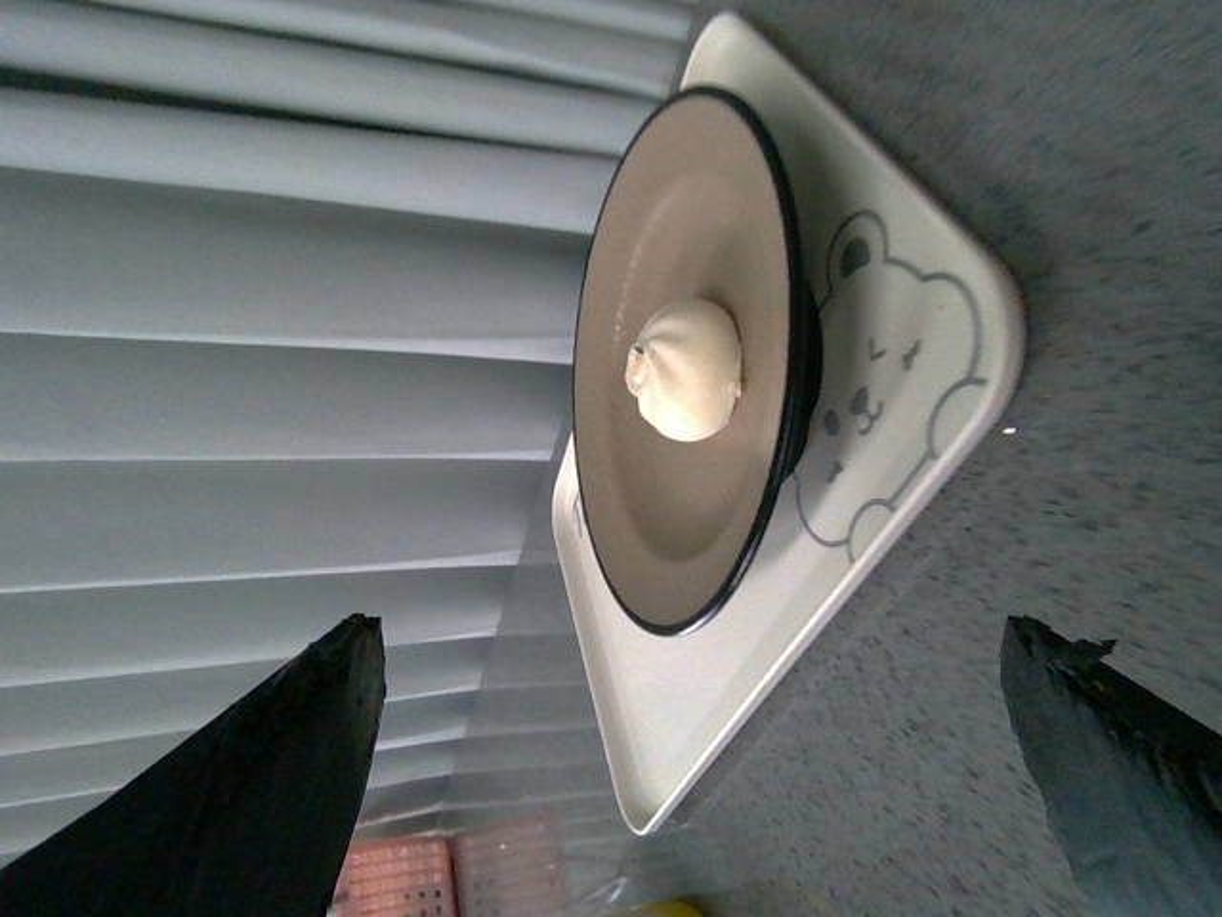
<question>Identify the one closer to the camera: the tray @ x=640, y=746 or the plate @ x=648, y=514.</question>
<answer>The plate.</answer>
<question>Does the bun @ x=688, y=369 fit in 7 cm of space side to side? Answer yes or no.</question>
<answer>Yes.</answer>
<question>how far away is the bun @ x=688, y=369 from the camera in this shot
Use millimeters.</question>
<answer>Around 304 mm.</answer>
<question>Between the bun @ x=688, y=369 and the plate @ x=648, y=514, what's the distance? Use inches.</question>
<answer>Around 4 in.</answer>
